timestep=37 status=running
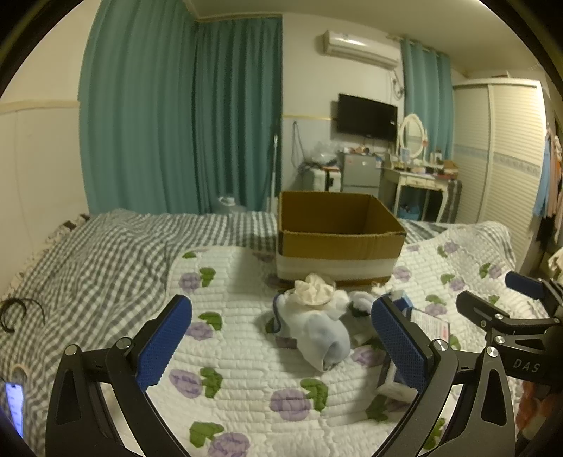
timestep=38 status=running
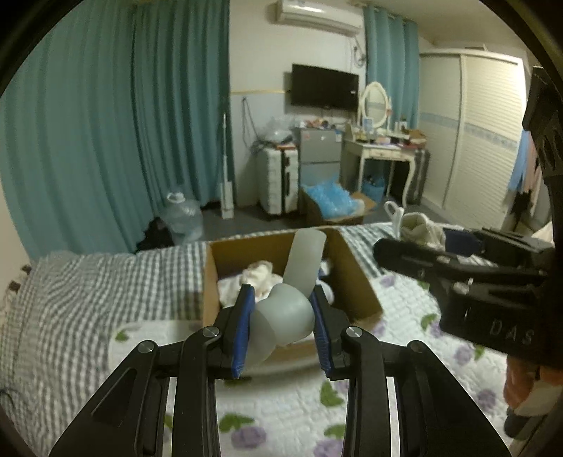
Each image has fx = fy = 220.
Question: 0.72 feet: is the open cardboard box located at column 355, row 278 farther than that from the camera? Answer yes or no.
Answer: Yes.

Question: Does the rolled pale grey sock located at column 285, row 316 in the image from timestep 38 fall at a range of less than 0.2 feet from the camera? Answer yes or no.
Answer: No.

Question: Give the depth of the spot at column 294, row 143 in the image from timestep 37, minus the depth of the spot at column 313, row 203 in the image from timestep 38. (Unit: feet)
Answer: 1.5 feet.

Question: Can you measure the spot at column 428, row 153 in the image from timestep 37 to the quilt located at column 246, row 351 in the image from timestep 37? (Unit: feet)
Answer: 9.3 feet.

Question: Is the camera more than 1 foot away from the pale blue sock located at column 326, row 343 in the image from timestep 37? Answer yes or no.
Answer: No.

